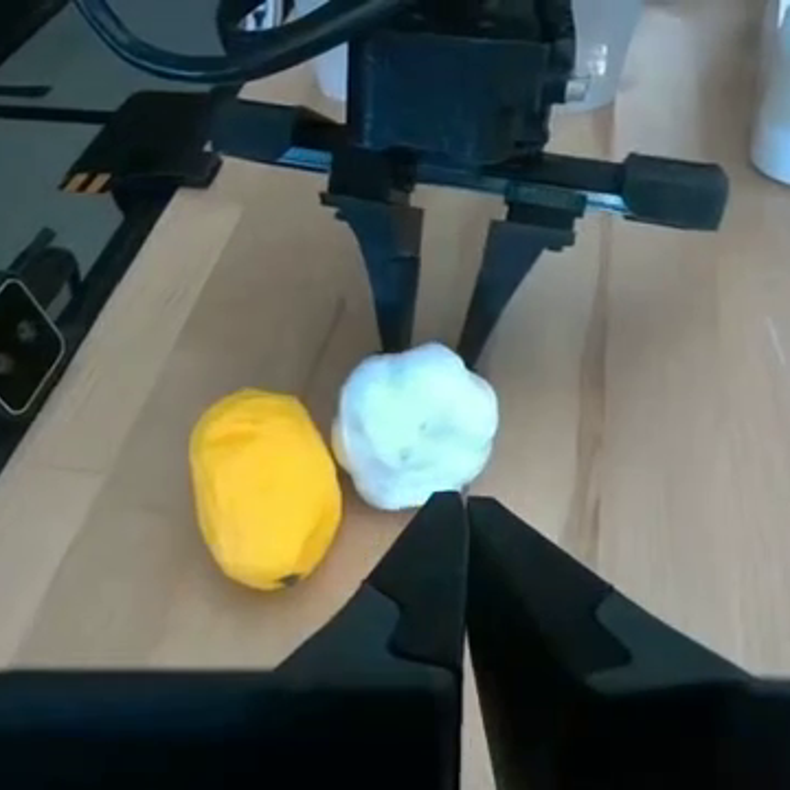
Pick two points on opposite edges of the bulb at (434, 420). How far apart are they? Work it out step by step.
True size ≈ 5.6 cm
Endpoints: (335, 446), (497, 405)
Apparent size = √((497 − 335)² + (446 − 405)²) = 167 px
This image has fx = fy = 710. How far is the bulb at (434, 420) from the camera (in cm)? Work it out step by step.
Distance = focal length × true size ÷ apparent size = 710 × 5.6 ÷ 167 = 23.8 cm
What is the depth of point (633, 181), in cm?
22.7
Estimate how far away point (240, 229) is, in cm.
36.7
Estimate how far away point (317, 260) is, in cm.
34.8
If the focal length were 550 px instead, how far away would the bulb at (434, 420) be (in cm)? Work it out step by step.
Distance = focal length × true size ÷ apparent size = 550 × 5.6 ÷ 167 = 18.4 cm
